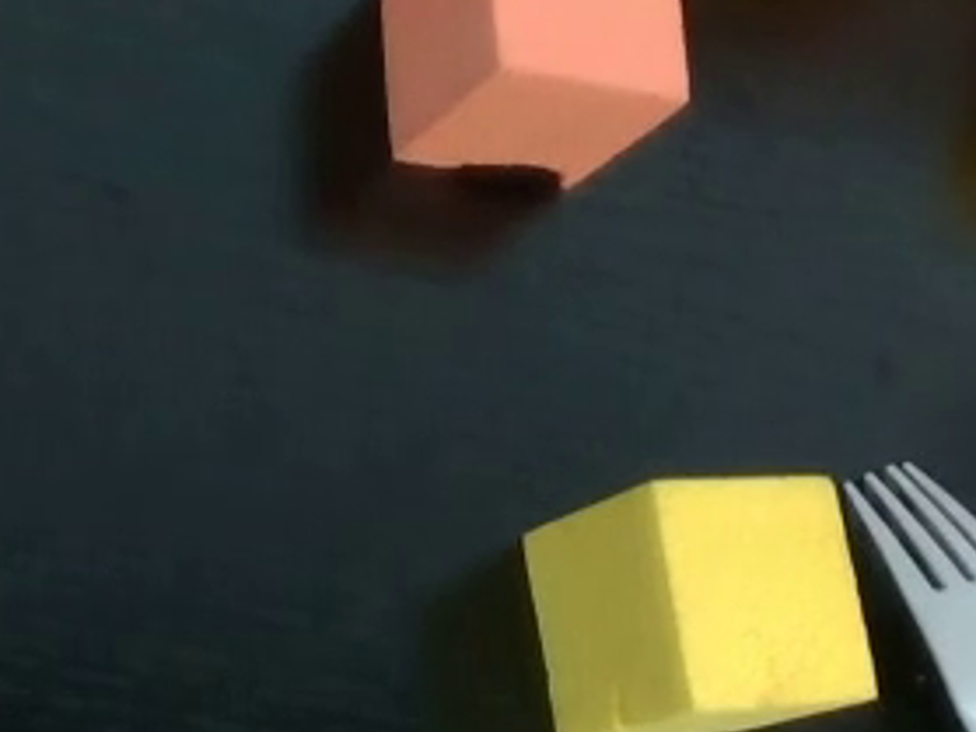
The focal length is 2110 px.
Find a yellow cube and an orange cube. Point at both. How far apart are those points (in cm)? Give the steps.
Yellow cube: pixel (697, 611), depth ≈ 32.0 cm
Orange cube: pixel (533, 26), depth ≈ 33.7 cm
Offset in the image plane ≈ 9.5 cm
Depth offset = 33.7 - 32.0 = 1.7 cm
Straight-line distance = √(offset in the image plane² + depth offset²) = √(9.5² + 1.7²) = 9.7 cm
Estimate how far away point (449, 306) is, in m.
0.361
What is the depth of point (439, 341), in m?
0.358
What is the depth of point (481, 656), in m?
0.342
